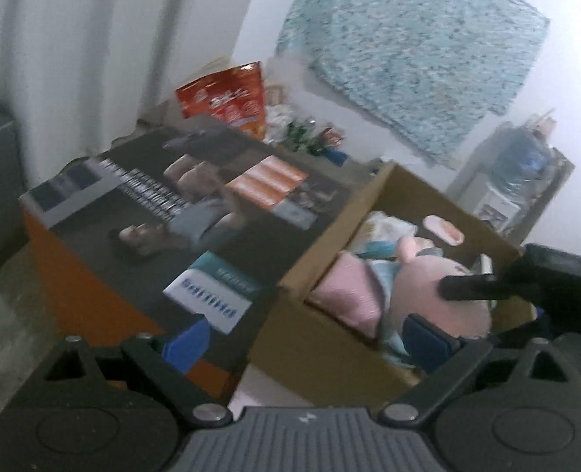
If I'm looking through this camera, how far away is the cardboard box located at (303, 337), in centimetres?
23.0 centimetres
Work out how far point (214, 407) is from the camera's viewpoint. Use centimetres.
6.3 centimetres
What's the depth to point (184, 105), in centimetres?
124.1 centimetres
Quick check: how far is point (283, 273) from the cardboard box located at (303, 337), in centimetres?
23.9 centimetres
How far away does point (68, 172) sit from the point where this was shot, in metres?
0.458 metres
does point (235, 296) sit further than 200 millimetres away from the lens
yep
